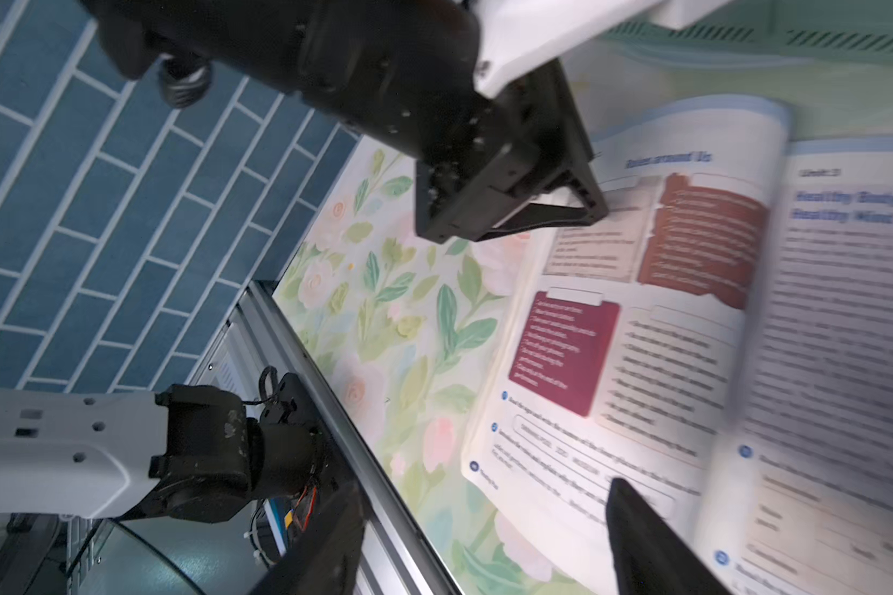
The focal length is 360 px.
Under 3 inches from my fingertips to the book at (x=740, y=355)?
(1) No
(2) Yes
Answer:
1
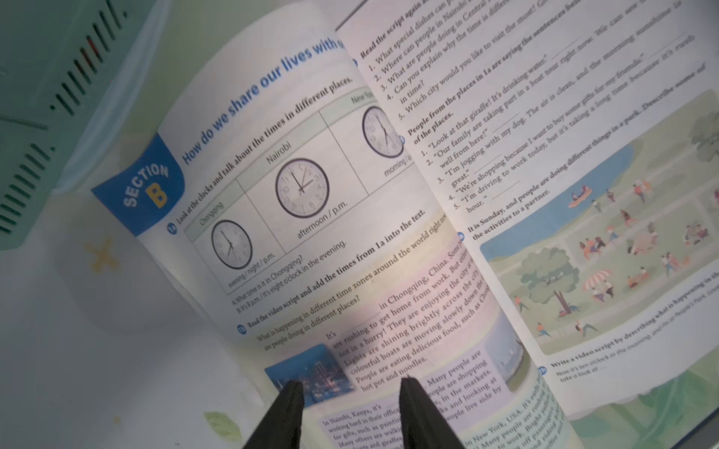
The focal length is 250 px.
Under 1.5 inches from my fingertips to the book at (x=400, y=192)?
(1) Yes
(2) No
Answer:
2
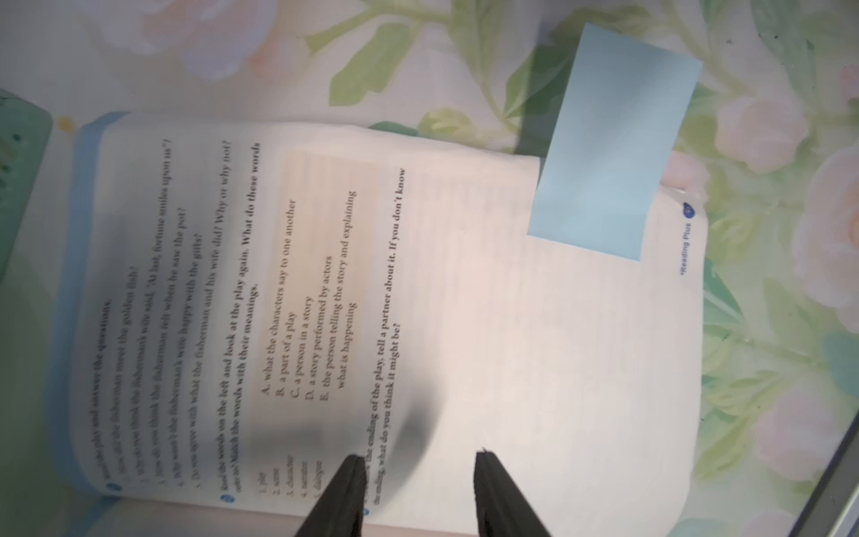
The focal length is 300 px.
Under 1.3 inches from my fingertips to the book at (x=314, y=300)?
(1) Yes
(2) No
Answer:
2
